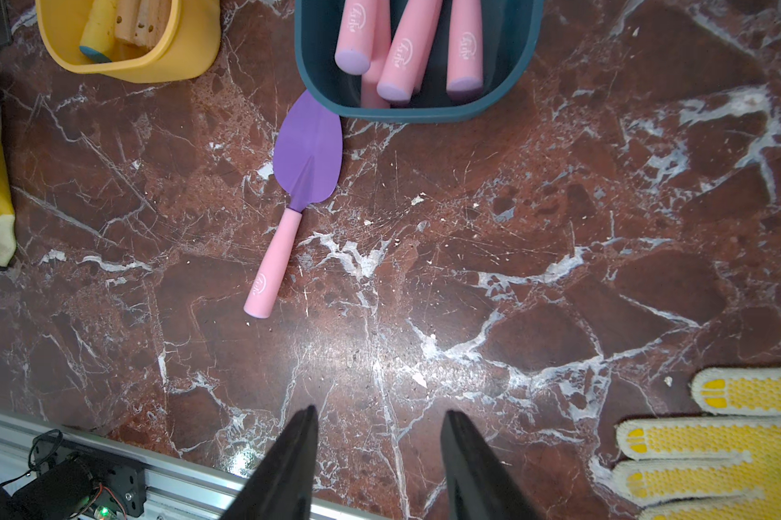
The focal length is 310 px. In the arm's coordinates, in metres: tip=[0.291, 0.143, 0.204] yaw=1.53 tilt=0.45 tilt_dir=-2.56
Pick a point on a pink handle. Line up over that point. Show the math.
Pink handle: at (272, 261)
Spot straight below the gripper: (438, 283)
Error right in the picture ≈ -0.155 m
Error up in the picture ≈ 0.017 m
Picture right, in the arm's axes = (cos(yaw), sin(yaw)) = (cos(1.53), sin(1.53)) = (0.041, 0.999)
Picture up, in the arm's axes = (-sin(yaw), cos(yaw)) = (-0.999, 0.041)
Move = error right × picture right + error up × picture up = -0.155 × (0.041, 0.999) + 0.017 × (-0.999, 0.041) = (-0.023, -0.154) m
Goal = tip + move = (0.291, 0.143) + (-0.023, -0.154) = (0.268, -0.011) m
Length of the move = √((-0.023)² + (-0.154)²) = 0.156 m
Lined up to begin with (within 0.02 m)? 0.156 ≥ 0.02, so no
